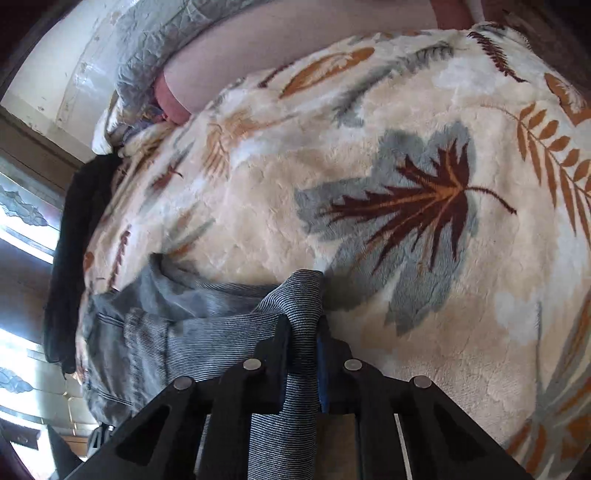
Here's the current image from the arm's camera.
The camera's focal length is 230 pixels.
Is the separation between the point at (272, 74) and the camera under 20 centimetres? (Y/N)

N.

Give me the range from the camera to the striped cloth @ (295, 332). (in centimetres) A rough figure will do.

About 11 centimetres from the camera.

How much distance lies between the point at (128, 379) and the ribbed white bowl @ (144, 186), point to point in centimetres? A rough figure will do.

I'd need a view that shows the ribbed white bowl, and this one doesn't.

